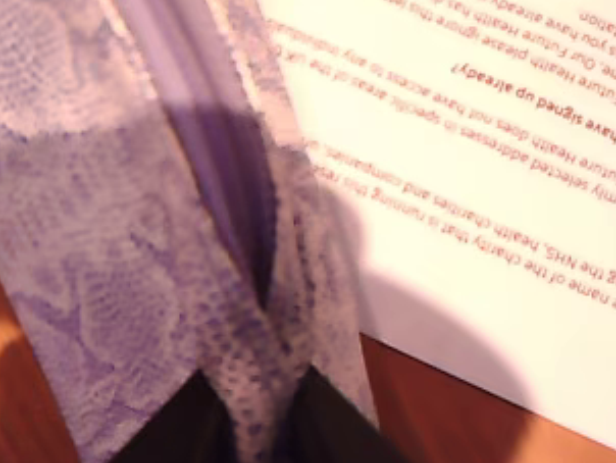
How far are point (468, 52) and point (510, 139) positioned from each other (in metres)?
0.021

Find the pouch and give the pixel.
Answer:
[25,70]

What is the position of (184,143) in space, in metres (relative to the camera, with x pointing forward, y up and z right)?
(0.112, 0.011, -0.015)

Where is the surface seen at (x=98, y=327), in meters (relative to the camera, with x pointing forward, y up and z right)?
(0.132, -0.014, -0.030)

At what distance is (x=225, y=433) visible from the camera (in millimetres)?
114

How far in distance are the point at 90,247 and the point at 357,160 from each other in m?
0.085

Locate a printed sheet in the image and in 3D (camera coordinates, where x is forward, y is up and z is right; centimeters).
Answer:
[596,13], at (20.8, 4.8, 6.3)

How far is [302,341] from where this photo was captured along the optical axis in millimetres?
113

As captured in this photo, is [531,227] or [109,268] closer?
[109,268]

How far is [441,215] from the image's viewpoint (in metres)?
0.200

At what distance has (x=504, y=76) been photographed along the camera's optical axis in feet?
0.671

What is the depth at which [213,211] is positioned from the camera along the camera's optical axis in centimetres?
11.1

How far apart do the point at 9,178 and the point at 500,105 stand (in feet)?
0.371

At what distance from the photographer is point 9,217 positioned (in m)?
0.135

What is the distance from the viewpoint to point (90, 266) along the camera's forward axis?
0.128 m

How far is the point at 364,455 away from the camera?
0.333ft

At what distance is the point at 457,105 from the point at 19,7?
0.356 ft

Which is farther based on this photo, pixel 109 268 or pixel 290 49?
pixel 290 49
